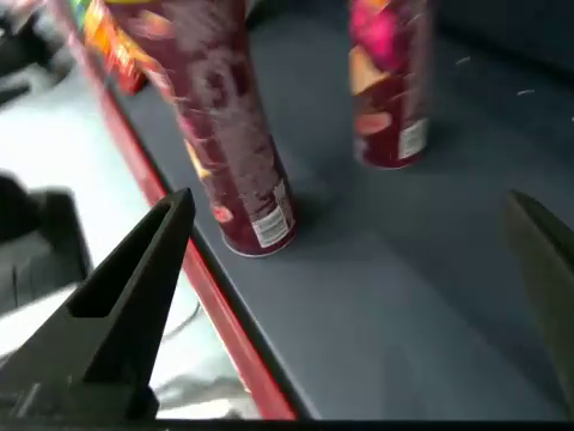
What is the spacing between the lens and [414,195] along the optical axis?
1.019ft

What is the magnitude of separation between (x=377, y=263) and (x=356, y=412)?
0.327 feet

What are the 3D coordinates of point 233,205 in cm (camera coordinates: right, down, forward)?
(-3.7, -0.7, 28.4)

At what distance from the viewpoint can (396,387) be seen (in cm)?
22.9

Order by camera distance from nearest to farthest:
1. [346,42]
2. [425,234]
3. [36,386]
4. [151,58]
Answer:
[36,386]
[151,58]
[425,234]
[346,42]

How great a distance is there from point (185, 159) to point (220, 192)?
0.18 metres

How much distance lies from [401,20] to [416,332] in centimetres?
19.9

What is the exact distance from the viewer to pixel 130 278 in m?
0.10

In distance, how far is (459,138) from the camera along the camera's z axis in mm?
335

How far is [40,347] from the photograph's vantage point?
8.2cm

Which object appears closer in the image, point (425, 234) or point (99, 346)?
point (99, 346)

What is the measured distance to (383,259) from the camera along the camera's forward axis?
28.2cm

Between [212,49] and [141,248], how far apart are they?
0.414ft

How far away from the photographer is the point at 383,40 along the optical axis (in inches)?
10.09

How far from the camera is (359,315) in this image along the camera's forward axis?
260mm

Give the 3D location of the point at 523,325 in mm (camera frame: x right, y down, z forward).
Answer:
(148, 69, 237)

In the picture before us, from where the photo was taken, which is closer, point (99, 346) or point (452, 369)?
point (99, 346)

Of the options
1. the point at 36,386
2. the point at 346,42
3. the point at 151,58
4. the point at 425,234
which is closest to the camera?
the point at 36,386

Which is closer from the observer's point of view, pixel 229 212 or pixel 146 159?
pixel 229 212

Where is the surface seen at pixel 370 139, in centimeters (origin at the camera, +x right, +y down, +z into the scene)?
(6.9, -6.3, 32.3)

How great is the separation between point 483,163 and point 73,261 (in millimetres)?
511

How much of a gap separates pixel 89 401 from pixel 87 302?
31 millimetres

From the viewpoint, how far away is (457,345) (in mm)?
237
